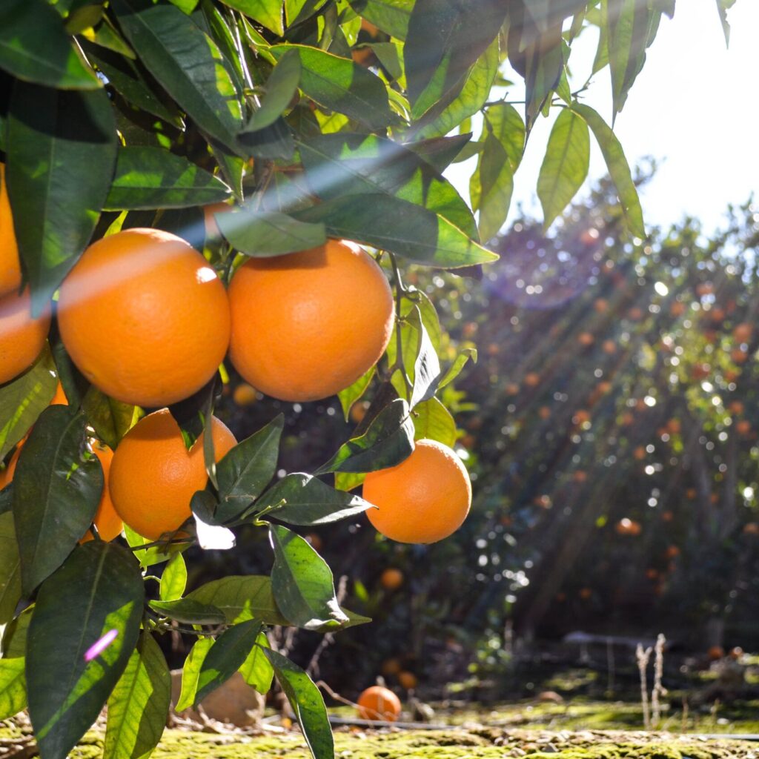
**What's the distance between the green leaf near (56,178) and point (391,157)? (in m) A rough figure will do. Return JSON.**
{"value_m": 0.18}

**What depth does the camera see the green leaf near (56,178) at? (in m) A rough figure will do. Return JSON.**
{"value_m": 0.60}

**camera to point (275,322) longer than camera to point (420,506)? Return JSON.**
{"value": false}

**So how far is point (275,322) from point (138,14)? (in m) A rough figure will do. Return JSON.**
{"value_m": 0.17}

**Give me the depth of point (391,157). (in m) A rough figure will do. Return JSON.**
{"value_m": 0.69}

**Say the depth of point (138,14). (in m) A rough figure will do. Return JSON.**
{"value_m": 0.65}

